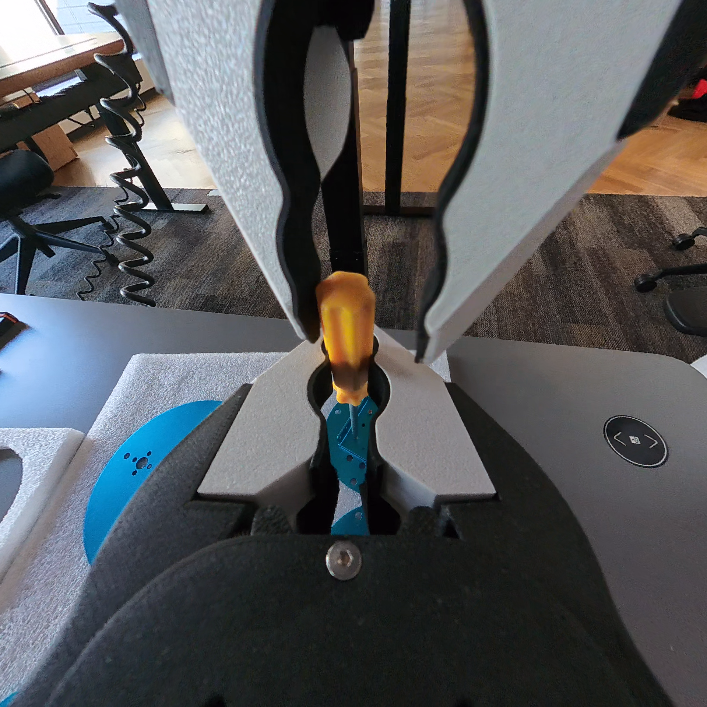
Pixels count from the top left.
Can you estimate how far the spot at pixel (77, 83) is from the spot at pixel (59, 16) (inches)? about 132.6 in
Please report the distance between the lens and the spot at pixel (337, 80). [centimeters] about 7.9 cm
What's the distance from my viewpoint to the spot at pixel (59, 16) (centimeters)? about 282.5 cm
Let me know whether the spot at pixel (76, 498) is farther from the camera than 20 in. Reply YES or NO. NO
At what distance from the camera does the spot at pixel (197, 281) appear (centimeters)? about 143.2 cm
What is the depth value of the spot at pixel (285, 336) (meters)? about 0.274 m
